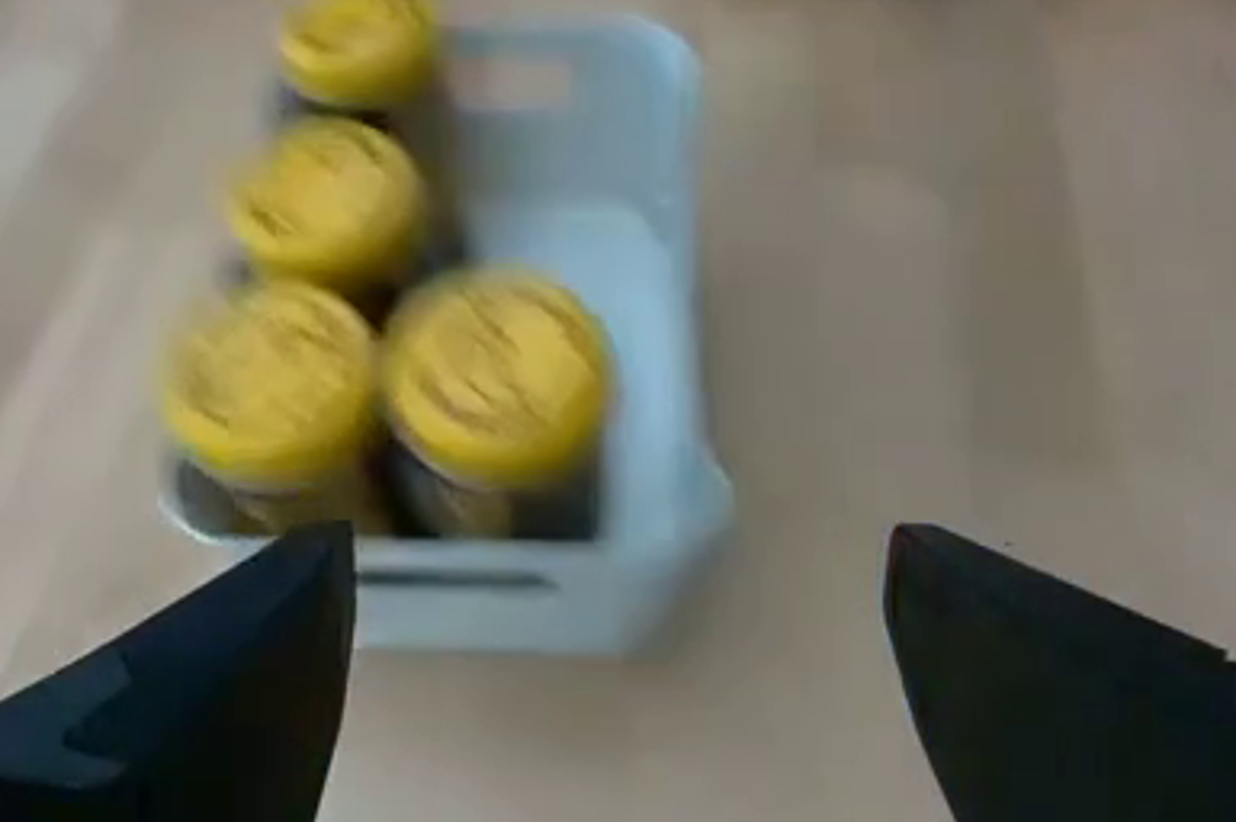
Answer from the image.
I'm curious, is the yellow-lidded jar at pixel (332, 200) wider than 11 cm?
[1] Yes
[2] No
=> [2]
with the yellow-lidded jar as reference, is the yellow lid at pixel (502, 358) up or down in the image
[1] up
[2] down
=> [2]
Looking at this image, is the yellow lid narrow enough for a gripper whose fingers open to 3 cm?
[1] No
[2] Yes
=> [1]
